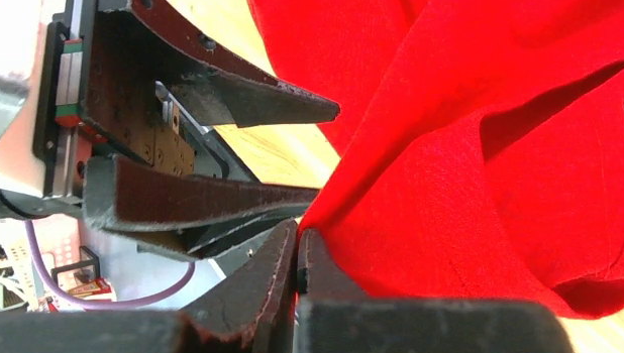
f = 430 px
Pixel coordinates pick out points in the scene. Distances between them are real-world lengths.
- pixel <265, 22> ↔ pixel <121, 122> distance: 17.3 cm
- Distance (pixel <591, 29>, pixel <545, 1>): 2.3 cm
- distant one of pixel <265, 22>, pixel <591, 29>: Pixel <265, 22>
